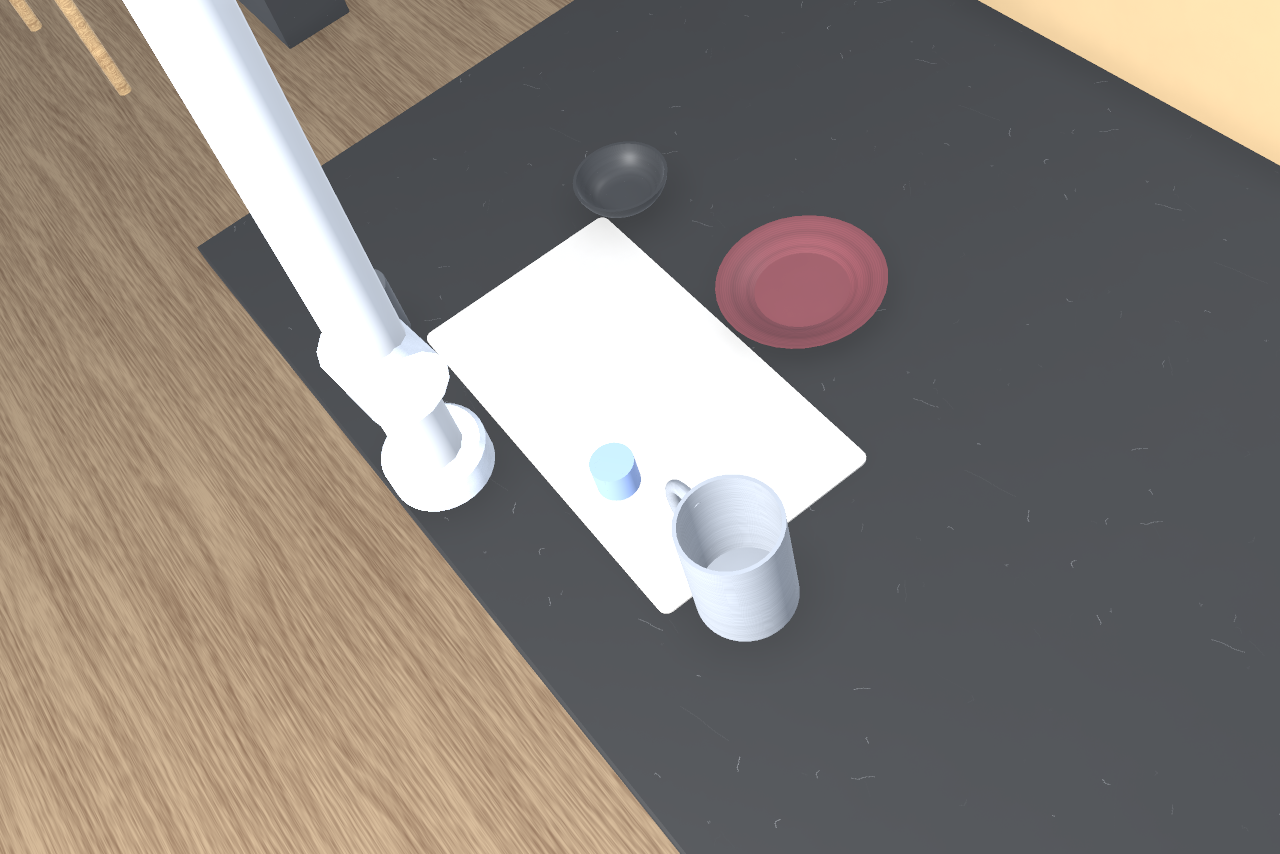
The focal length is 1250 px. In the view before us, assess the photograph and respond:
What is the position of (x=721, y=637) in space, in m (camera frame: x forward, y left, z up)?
(0.916, -0.060, -0.154)

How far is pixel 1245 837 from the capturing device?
2.546 feet

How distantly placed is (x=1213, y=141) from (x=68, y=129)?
7.167 ft

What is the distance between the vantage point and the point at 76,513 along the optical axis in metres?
1.944

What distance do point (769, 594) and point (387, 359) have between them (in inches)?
12.37

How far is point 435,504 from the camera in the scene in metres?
1.011

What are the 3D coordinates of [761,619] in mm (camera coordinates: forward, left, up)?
(882, -86, -136)

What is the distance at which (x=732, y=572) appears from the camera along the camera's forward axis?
82.3 centimetres

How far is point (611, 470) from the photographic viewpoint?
977mm

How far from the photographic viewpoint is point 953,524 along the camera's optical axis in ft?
3.055

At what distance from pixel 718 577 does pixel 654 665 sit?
122mm

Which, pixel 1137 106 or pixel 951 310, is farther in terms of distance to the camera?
pixel 1137 106

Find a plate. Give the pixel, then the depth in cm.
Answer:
(801,282), 107.8 cm

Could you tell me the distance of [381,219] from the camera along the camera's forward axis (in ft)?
4.031

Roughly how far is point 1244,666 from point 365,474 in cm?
132.9

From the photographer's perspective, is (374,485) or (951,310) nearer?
(951,310)

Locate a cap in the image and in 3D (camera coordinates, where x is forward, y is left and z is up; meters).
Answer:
(615,471), at (0.976, 0.019, -0.035)

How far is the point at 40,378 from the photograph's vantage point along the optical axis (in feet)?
6.963

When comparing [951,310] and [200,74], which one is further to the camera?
[951,310]
